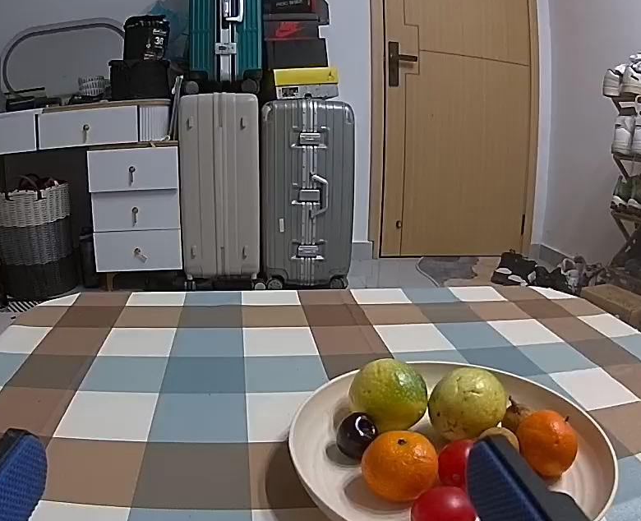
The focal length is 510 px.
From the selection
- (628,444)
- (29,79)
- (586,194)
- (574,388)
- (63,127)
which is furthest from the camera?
(586,194)

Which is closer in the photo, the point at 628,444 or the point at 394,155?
the point at 628,444

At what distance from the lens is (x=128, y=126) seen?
1.860 m

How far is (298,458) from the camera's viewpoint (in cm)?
26.3

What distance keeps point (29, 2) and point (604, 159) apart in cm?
301.5

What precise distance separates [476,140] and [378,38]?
0.774m

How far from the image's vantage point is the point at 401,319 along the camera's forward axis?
21.56 inches

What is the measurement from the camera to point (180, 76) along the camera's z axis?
6.303 feet

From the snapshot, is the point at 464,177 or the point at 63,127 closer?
the point at 63,127

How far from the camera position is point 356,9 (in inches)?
93.53

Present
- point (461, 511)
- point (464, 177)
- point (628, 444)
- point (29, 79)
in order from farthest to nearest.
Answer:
1. point (464, 177)
2. point (29, 79)
3. point (628, 444)
4. point (461, 511)

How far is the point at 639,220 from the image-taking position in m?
1.616

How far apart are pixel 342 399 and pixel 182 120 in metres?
1.746

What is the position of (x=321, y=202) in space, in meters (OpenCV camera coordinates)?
(0.006, -0.230, 2.001)

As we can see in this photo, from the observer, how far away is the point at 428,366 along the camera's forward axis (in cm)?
37.5

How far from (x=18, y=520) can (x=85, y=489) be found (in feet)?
0.694

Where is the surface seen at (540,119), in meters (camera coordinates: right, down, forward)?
(1.306, -0.827, 2.700)

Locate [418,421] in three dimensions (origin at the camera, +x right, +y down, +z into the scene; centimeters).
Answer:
(6.5, 10.2, 31.0)

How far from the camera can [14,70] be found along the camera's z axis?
2112 mm

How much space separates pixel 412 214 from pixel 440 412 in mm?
2489

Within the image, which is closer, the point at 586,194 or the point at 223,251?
the point at 223,251

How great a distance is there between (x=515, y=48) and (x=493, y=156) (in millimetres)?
656

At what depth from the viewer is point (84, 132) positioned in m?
1.819
